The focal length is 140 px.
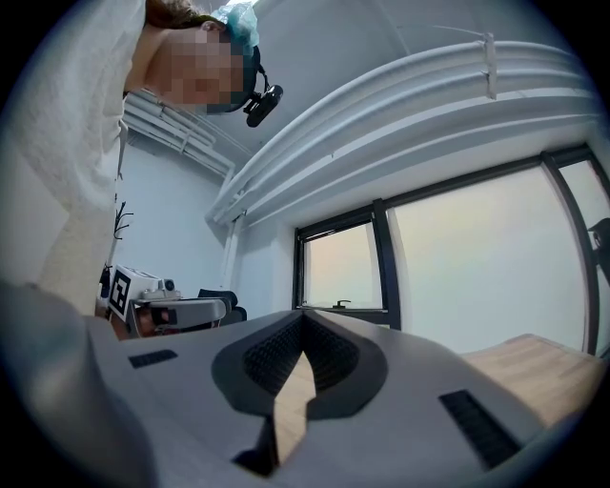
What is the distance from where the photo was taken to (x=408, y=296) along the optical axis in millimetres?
839

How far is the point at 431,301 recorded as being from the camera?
72.6 centimetres

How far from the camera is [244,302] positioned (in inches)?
60.90

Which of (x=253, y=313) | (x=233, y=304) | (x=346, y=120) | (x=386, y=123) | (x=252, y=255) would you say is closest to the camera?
(x=386, y=123)

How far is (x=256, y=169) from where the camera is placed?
3.486 ft

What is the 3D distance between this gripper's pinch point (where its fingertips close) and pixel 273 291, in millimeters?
1249

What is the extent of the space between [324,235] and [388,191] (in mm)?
709

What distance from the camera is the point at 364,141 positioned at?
33.39 inches

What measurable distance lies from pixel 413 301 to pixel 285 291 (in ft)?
3.56

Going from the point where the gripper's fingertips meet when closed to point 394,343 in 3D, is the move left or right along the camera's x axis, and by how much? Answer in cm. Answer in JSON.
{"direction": "right", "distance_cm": 5.1}

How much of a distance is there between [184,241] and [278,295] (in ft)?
4.86

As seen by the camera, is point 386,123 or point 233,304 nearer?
point 386,123

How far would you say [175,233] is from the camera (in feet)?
4.94

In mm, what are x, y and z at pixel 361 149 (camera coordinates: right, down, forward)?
(417, -678, 906)

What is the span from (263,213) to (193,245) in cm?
107.7

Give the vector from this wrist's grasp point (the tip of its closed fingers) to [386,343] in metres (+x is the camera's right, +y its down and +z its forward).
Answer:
(0.047, -0.003, -0.050)

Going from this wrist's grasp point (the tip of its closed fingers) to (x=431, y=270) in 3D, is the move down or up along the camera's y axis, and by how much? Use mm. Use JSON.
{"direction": "down", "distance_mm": 141}

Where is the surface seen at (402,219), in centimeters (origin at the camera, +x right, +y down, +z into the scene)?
(77.8, -17.5, 100.7)

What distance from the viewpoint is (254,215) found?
5.964 ft

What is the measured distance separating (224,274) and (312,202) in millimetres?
1301

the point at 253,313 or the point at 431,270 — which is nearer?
the point at 431,270

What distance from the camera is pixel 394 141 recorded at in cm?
80.1

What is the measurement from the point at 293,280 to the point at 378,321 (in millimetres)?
886

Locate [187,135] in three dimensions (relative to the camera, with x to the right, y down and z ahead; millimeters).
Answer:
(-1502, -1358, 1275)

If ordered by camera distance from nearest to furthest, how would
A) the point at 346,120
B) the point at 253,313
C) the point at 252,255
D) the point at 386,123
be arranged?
the point at 386,123 < the point at 346,120 < the point at 253,313 < the point at 252,255

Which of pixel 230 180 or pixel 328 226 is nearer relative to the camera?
pixel 328 226

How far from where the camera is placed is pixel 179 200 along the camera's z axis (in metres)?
1.59
